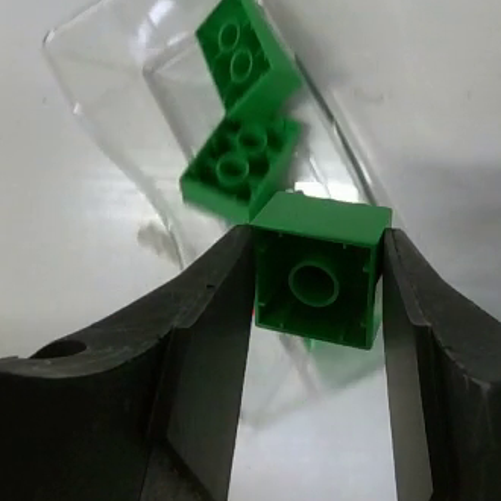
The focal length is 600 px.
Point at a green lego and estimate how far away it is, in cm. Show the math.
Pixel: (316, 245)
Edges: (307, 336), (324, 199)
Apparent size = sqrt((324 - 307)^2 + (336 - 199)^2) = 138 px
True size ≈ 3.4 cm
Depth = focal length * true size / apparent size = 600 * 3.4 / 138 = 14.8 cm
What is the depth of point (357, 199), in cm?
26.1
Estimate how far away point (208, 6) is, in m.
0.271
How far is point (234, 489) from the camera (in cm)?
27.2
